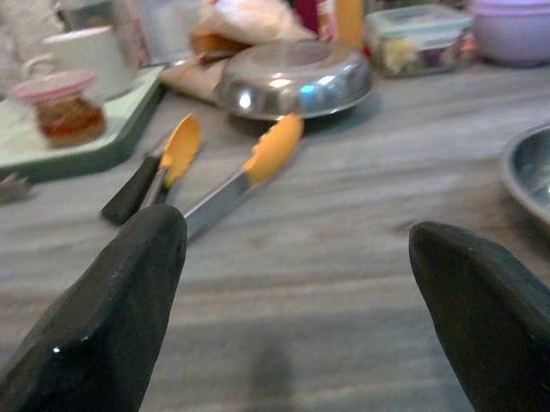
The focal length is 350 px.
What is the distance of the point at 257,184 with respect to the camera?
10.93 inches

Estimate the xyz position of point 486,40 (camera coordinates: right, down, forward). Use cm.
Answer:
(24.6, -19.3, 40.8)

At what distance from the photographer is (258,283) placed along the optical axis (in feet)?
0.651

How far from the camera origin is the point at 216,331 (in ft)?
0.583

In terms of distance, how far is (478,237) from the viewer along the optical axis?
0.259 feet

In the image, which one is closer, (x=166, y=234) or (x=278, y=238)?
(x=166, y=234)

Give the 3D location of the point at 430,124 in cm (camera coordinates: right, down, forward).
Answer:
(14.1, -7.4, 32.0)

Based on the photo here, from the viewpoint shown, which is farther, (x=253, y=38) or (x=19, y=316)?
(x=253, y=38)

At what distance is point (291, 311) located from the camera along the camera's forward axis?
18.0 cm

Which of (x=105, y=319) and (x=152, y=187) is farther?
(x=152, y=187)

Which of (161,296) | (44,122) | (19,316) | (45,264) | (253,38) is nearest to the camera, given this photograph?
(161,296)

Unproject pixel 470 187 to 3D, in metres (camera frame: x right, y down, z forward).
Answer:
(0.131, -0.012, 0.236)

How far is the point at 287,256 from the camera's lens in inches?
8.32

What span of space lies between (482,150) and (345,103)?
125 mm

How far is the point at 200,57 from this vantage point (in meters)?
0.448

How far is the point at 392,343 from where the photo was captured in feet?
0.517

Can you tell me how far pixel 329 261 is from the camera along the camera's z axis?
203mm

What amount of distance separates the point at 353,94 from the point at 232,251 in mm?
205

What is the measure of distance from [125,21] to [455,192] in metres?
0.622

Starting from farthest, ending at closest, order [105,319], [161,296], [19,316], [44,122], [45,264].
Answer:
[44,122] → [45,264] → [19,316] → [161,296] → [105,319]

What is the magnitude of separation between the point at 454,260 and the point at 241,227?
0.175 m

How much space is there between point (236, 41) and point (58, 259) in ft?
1.067

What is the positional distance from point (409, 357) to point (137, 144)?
0.339m
